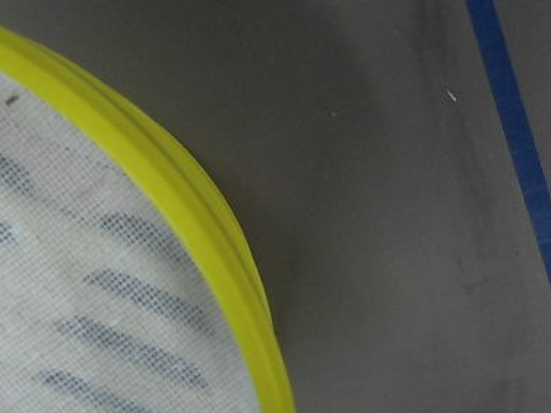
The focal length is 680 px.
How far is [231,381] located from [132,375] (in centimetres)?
2.5

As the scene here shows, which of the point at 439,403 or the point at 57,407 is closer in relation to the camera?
the point at 57,407

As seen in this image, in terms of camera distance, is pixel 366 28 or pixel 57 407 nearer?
pixel 57 407

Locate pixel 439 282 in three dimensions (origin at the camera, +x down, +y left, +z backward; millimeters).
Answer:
(30, -64, -269)

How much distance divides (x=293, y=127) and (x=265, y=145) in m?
0.013

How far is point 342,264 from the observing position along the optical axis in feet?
0.873

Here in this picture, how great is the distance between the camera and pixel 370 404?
270mm

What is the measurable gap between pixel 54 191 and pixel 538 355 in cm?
20.4

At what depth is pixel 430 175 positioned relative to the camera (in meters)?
0.266

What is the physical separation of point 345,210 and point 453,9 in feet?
0.285

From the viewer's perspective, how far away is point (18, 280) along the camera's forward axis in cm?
16.3

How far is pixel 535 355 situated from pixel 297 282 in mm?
99

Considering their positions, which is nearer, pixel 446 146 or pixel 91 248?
pixel 91 248

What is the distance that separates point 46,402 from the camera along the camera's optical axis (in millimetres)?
167

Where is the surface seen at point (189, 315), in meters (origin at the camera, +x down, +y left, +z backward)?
(0.027, 0.021, -0.163)

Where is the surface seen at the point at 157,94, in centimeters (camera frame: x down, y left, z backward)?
(-4.3, 4.5, -25.7)

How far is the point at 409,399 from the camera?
271 millimetres

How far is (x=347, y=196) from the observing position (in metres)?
0.265

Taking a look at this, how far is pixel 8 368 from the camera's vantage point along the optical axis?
0.165 m

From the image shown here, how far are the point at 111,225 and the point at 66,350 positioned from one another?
3.5cm

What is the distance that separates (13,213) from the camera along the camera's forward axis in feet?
0.526
